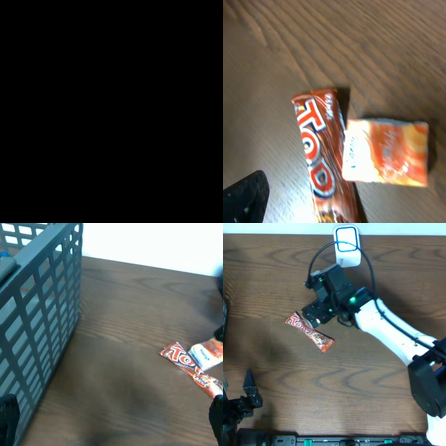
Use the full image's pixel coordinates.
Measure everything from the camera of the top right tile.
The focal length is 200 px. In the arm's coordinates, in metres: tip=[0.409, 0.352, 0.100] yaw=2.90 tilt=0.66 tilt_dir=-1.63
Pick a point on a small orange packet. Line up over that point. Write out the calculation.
Small orange packet: pixel (384, 152)
Going straight down, the gripper lands at: (376, 172)
Gap right in the picture ≈ 0.006 m
Gap up in the picture ≈ 0.017 m
Picture right, in the arm's axes = (cos(yaw), sin(yaw)) = (cos(2.90), sin(2.90)) = (-0.971, 0.239)
Picture up, in the arm's axes = (-sin(yaw), cos(yaw)) = (-0.239, -0.971)
Move = gap right * picture right + gap up * picture up = 0.006 * (-0.971, 0.239) + 0.017 * (-0.239, -0.971) = (-0.010, -0.015) m
New position = tip + move = (0.409, 0.352) + (-0.010, -0.015) = (0.399, 0.337) m
Distance to move = sqrt((-0.010)^2 + (-0.015)^2) = 0.018 m
Already lined up (within 0.02 m)? 0.018 < 0.02, so yes
